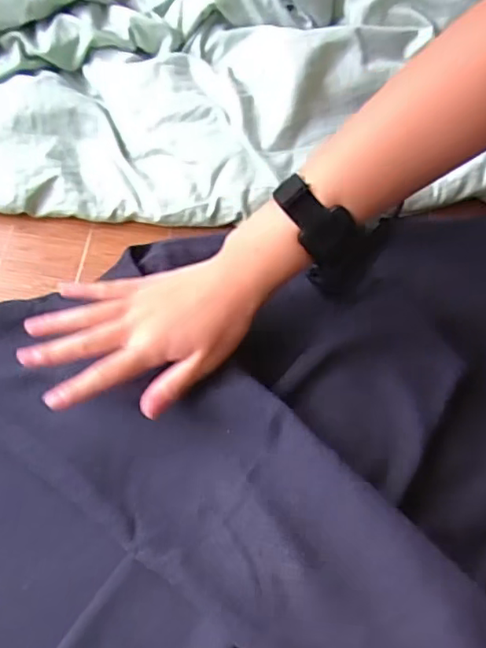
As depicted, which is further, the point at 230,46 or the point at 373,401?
the point at 230,46

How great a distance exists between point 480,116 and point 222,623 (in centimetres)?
35.5

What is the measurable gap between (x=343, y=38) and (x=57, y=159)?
0.881 ft

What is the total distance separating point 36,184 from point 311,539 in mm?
371

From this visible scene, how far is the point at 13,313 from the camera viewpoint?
463mm

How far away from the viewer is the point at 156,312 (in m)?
0.406

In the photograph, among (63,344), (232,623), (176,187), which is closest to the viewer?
(232,623)

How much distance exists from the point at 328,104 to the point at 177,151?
0.138m

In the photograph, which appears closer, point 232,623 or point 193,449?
point 232,623

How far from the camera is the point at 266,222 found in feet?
1.324

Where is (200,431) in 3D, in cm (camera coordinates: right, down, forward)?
(-3.3, 8.3, 42.3)

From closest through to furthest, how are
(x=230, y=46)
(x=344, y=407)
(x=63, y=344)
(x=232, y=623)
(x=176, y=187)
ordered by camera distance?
(x=232, y=623) → (x=63, y=344) → (x=344, y=407) → (x=176, y=187) → (x=230, y=46)

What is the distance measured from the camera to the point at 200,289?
0.401 m

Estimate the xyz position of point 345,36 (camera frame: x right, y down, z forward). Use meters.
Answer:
(0.086, -0.242, 0.520)

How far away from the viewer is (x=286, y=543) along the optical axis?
0.384 metres

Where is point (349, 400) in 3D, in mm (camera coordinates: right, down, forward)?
(81, 62, 445)

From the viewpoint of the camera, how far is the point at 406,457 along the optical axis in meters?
0.440

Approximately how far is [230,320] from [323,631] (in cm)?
21.3

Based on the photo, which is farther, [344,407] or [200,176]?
[200,176]

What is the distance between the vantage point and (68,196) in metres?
0.508

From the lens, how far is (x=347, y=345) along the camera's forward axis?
0.443 m

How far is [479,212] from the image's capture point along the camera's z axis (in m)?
0.555

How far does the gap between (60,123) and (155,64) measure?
3.84 inches
